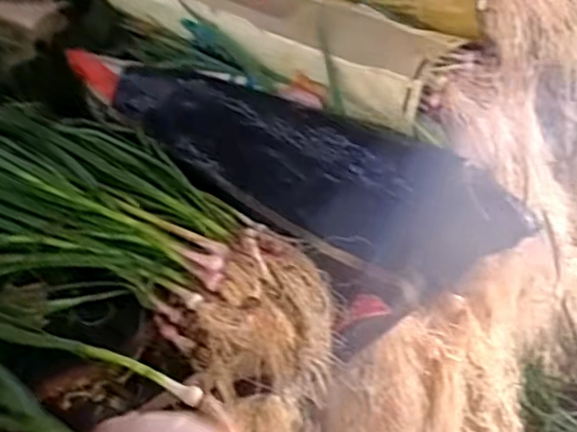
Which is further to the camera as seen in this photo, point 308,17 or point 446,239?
point 308,17

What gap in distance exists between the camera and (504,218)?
633 mm

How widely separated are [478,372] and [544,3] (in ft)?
1.336

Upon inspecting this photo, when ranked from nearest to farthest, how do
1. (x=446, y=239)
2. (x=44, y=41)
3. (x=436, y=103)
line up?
(x=446, y=239) < (x=436, y=103) < (x=44, y=41)

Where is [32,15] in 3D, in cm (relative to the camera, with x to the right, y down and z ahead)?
(-38.9, -30.6, 100.0)

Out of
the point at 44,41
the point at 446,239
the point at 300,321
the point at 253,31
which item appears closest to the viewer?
the point at 300,321

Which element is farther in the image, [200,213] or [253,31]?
[253,31]

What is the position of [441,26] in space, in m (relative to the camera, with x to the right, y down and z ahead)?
(0.184, -0.228, 0.796)

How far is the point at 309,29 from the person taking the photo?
785mm

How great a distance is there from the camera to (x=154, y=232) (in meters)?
0.636

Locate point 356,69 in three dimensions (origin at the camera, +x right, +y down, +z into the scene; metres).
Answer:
(0.077, -0.166, 0.750)

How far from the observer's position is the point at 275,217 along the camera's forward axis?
0.703 m

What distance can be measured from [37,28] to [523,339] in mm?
825

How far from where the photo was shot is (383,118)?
0.766 metres

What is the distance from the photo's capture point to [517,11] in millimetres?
731

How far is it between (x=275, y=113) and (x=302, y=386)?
0.336 m

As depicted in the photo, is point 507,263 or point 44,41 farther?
point 44,41

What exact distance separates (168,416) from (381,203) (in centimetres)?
36.5

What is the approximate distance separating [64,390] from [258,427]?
0.521 feet

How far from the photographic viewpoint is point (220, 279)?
0.589 meters

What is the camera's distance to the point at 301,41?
2.570ft

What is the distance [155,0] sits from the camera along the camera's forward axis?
2.838 feet

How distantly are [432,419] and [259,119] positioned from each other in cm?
37.1
